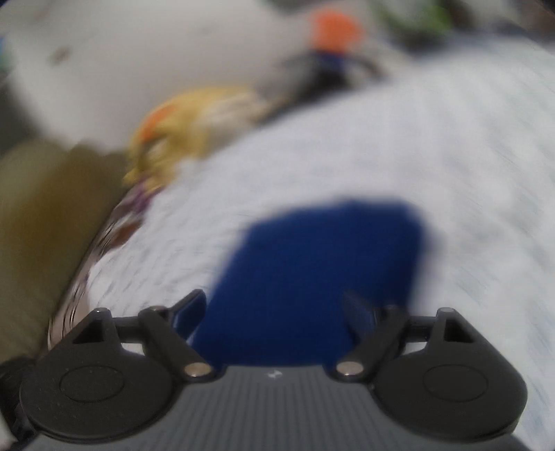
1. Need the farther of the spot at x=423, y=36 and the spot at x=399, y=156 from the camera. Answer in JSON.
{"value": "spot at x=423, y=36"}
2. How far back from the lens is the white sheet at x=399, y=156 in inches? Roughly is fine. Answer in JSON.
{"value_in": 12}
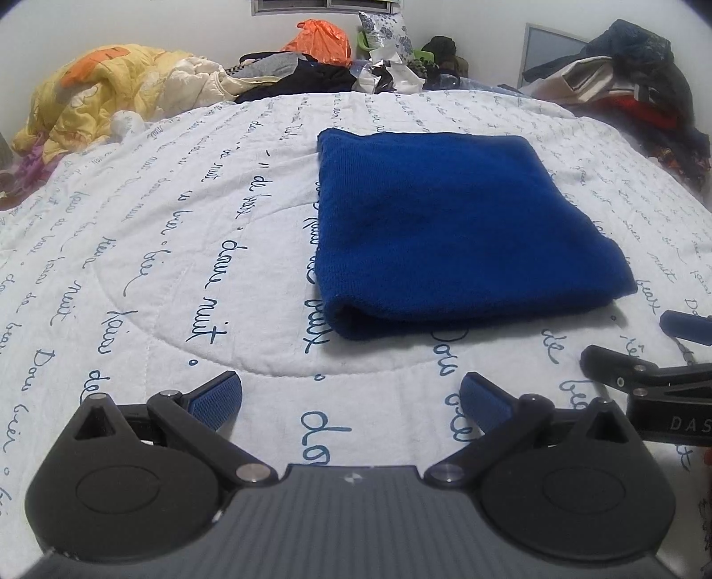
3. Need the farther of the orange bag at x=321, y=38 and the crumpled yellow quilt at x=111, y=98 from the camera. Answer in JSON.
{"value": "orange bag"}
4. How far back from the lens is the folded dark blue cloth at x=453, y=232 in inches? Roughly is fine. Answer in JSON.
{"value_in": 8}
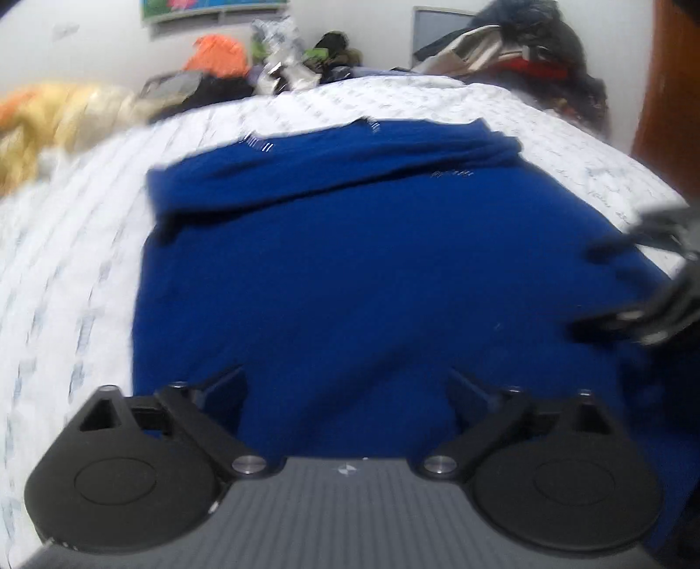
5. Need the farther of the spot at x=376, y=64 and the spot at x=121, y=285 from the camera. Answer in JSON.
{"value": "spot at x=376, y=64"}
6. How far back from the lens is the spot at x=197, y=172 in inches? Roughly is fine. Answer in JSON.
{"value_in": 11}
